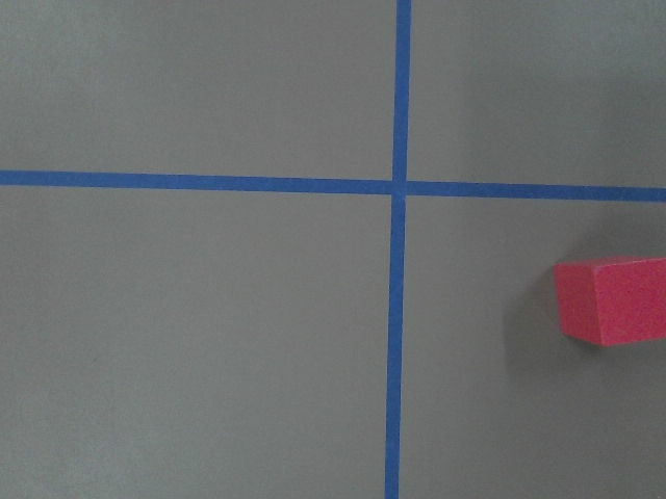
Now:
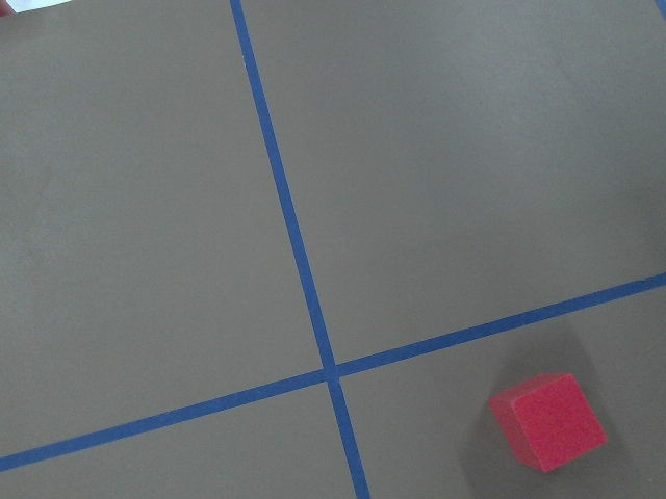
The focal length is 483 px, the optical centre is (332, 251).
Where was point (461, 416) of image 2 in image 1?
[521, 272]
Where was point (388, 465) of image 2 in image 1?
[430, 297]
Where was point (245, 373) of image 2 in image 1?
[305, 160]
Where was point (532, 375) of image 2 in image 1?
[609, 254]
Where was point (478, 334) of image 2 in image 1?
[569, 194]
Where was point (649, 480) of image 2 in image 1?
out of view
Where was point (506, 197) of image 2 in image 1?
[658, 50]
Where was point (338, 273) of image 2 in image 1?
[439, 81]
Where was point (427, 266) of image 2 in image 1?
[540, 103]
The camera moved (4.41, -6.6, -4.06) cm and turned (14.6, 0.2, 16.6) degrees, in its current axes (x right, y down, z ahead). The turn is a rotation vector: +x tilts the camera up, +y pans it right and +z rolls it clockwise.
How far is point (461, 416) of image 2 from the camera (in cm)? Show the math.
Same point in image 1: (521, 272)
Lens distortion: small
Without the rotation = (521, 272) rotated by (-14.6, -0.2, -16.6) degrees = (541, 340)
Disparity in x = 541 - 461 = 80 px
Pixels from centre = 541 - 332 = 209 px
Depth = (focal length * move right - pixels from centre * move ahead) / disparity = (483 * 4.41 - 209 * (-4.06)) / 80 = (2130.03 - (-848.54)) / 80 = 2978.57 / 80 = 37.2 cm
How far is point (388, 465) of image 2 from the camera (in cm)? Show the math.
Same point in image 1: (430, 297)
Lens distortion: small
Without the rotation = (430, 297) rotated by (-14.6, -0.2, -16.6) degrees = (461, 393)
Disparity in x = 461 - 388 = 73 px
Pixels from centre = 461 - 332 = 129 px
Depth = (focal length * move right - pixels from centre * move ahead) / disparity = (483 * 4.41 - 129 * (-4.06)) / 73 = (2130.03 - (-523.74)) / 73 = 2653.77 / 73 = 36.4 cm
